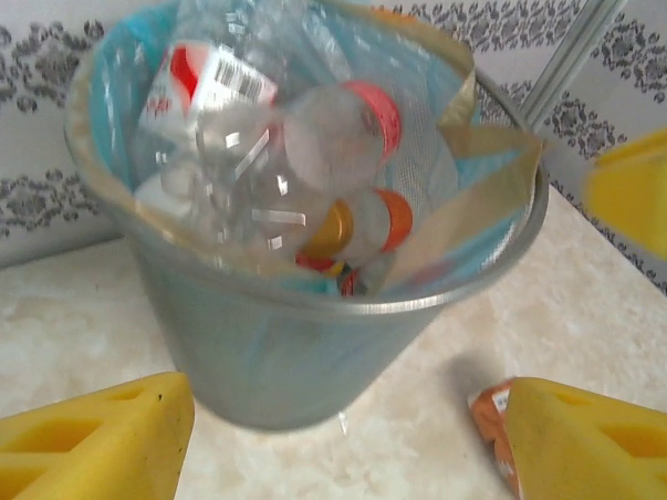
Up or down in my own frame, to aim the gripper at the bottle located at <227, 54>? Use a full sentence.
In the gripper frame, pointing straight at the bottle located at <227, 54> requires the gripper to move up.
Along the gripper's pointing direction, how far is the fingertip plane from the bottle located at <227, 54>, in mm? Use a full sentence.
The bottle located at <227, 54> lies ahead of the gripper tips, along the gripper axis, by 184mm.
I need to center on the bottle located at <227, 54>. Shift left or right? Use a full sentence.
The bottle located at <227, 54> lies to the gripper's left.
